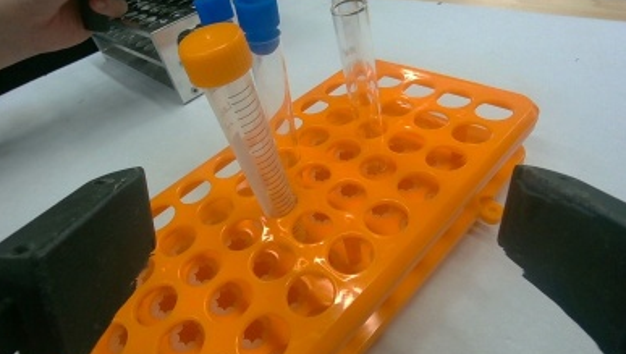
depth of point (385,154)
17.6 cm
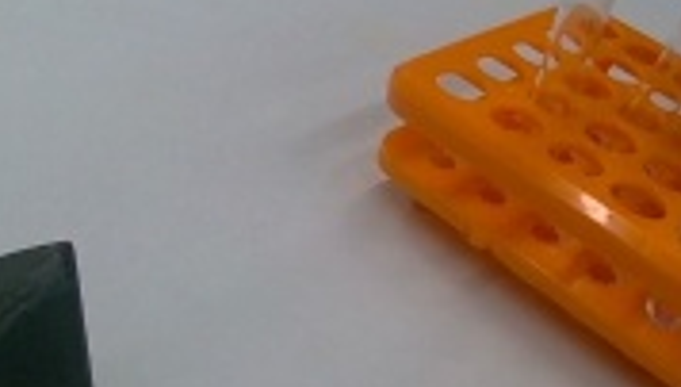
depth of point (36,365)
7.7 cm
